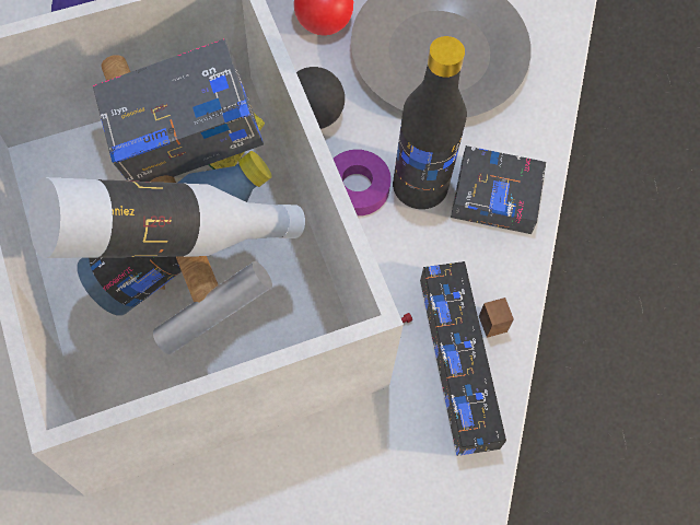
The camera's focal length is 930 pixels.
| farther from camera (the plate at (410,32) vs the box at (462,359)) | plate |
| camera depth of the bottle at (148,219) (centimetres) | 71.2 |
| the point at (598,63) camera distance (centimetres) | 204.9 |
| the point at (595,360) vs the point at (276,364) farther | point at (595,360) |
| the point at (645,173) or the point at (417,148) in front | point at (417,148) |
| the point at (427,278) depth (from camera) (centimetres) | 91.3 |
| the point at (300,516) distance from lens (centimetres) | 85.0 |
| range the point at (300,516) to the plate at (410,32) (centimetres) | 55.8 |
